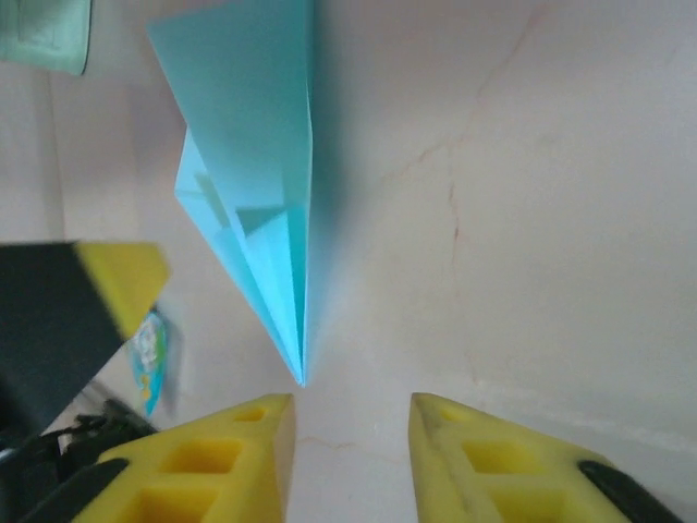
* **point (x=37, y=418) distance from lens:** 4.9in.
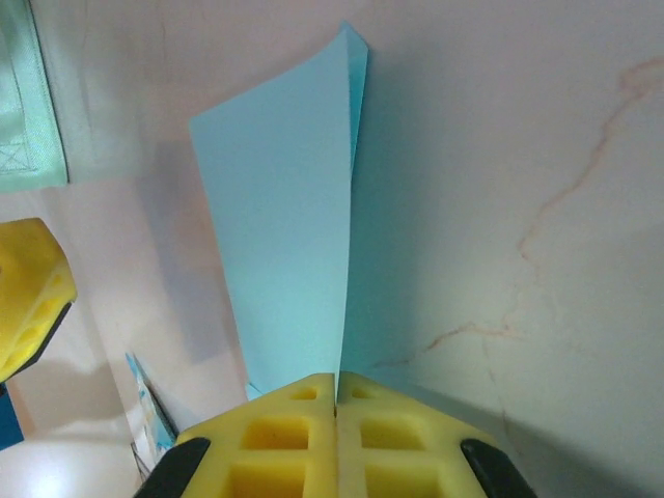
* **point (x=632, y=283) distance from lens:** 2.3in.
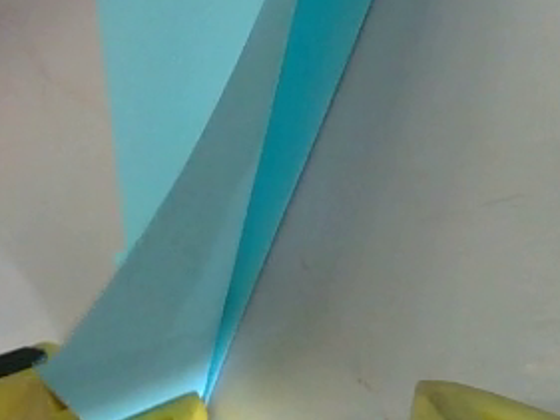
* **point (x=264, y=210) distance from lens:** 6.2in.
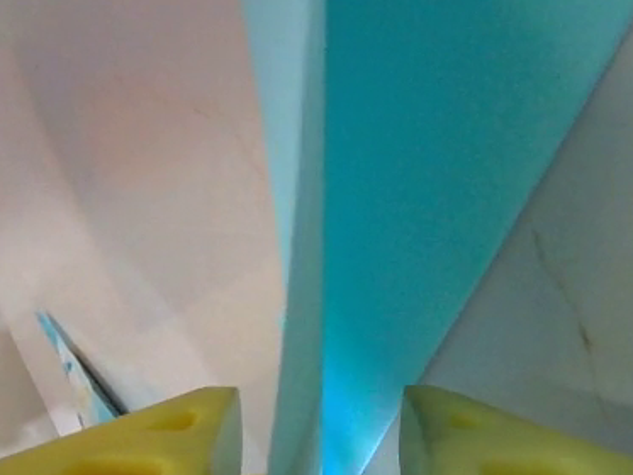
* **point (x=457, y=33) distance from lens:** 3.6in.
